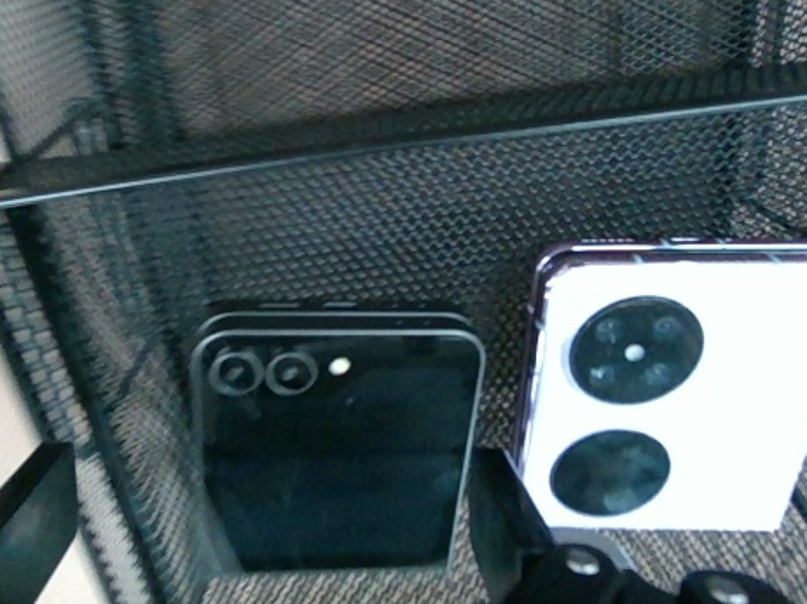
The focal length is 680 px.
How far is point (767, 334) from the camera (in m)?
0.164
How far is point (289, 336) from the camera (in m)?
0.160
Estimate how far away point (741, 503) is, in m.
0.186
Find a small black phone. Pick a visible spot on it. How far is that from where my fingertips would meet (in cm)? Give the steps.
Where the fingertips would meet: at (279, 465), depth ~ 16.4 cm
Small black phone: at (337, 409), depth ~ 16.7 cm
Forward = object depth - fingertip depth = 16.7 - 16.4 = 0.3 cm
Right of the fingertips ~ 1.4 cm
Down from the fingertips ~ -1.3 cm
Straight-line distance = sqrt(forward**2 + right**2 + down**2) = sqrt(0.3**2 + 1.4**2 + (-1.3)**2) = 1.9 cm
